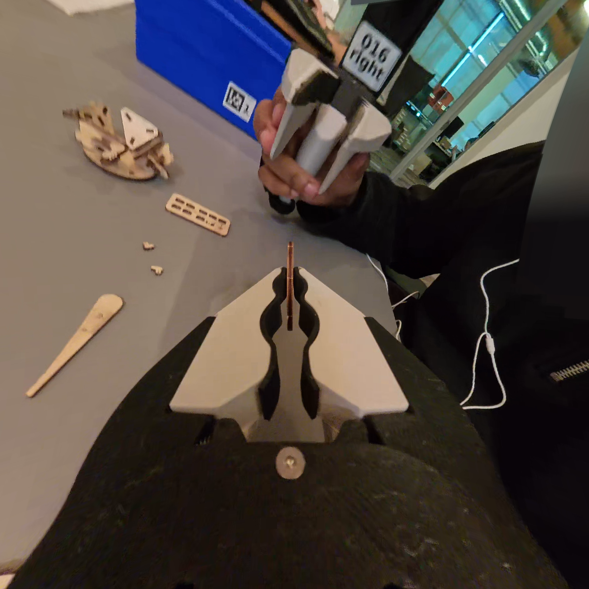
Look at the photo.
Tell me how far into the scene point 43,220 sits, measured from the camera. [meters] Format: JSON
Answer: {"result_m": 0.152}
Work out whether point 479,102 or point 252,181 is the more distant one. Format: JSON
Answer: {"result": "point 479,102"}
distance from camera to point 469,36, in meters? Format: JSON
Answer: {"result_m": 3.961}
